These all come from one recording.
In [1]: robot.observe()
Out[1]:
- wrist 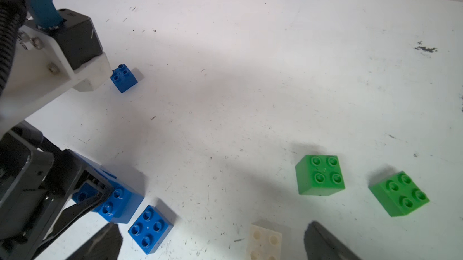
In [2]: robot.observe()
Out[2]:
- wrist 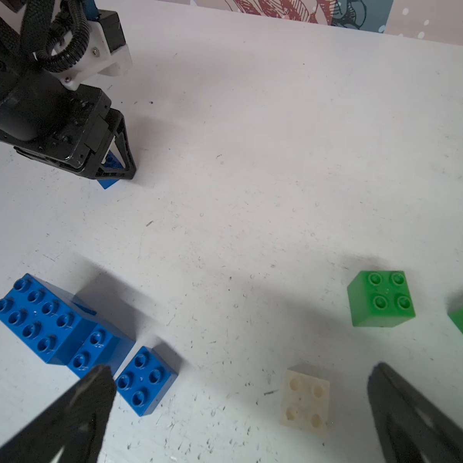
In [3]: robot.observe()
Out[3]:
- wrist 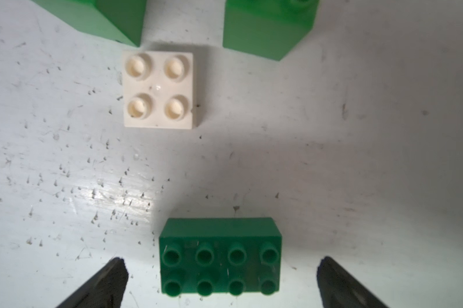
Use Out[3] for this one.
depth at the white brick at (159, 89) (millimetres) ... 89
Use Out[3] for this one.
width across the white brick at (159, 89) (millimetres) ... 32
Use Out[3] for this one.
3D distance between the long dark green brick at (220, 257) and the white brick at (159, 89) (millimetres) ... 82
